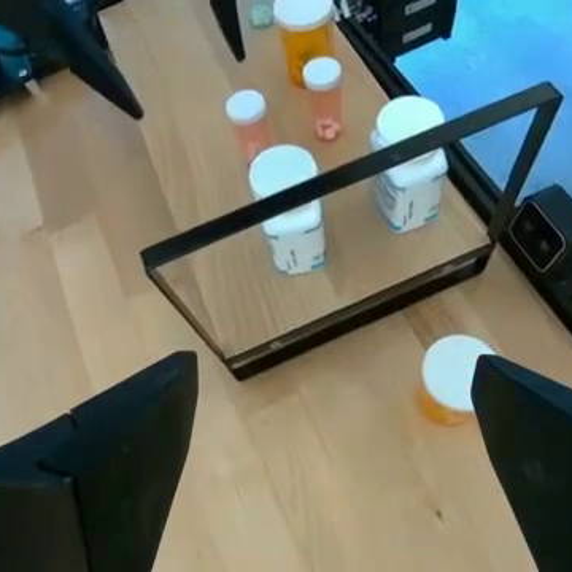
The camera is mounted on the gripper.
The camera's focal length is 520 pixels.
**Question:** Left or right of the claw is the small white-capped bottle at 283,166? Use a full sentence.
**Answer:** To reach the small white-capped bottle at 283,166, the hand has to go left.

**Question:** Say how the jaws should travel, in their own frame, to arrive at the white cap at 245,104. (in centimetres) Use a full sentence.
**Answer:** In the end effector's frame, the offset from the fingertips to the white cap at 245,104 is 4.2 centimetres left, 5.6 centimetres up and 27.6 centimetres forward.

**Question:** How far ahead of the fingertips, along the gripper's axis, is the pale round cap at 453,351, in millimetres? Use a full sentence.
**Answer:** Along the gripper's pointing direction, the pale round cap at 453,351 lies ahead of the fingertips by 174 millimetres.

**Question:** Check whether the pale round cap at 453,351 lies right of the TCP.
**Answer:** yes

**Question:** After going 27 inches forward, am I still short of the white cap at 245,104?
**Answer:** no

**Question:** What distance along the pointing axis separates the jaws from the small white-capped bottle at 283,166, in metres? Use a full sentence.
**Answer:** The gripper's remaining advance to be level with the small white-capped bottle at 283,166 is 0.206 metres.

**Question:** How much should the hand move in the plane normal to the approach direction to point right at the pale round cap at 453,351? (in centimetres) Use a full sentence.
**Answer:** The sideways and vertical offset from the gripper's axis to the pale round cap at 453,351 is 8.5 centimetres right and 8.0 centimetres down.

